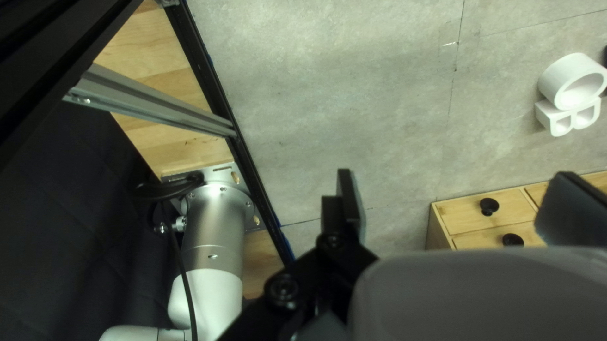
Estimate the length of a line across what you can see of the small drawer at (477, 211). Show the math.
Actual size ≈ 15.4 cm
Edge pixels: (441, 218), (529, 203)
Apparent size = √((529 − 441)² + (218 − 203)²) = 89 px
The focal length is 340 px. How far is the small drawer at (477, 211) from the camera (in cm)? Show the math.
Depth = focal length × actual size ÷ apparent size = 340 × 15.4 ÷ 89 = 58.8 cm
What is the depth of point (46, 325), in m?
0.55
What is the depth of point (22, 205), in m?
0.54
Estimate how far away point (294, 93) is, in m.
0.46
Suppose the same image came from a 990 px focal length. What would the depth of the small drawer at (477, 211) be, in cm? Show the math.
Depth = focal length × actual size ÷ apparent size = 990 × 15.4 ÷ 89 = 171.3 cm
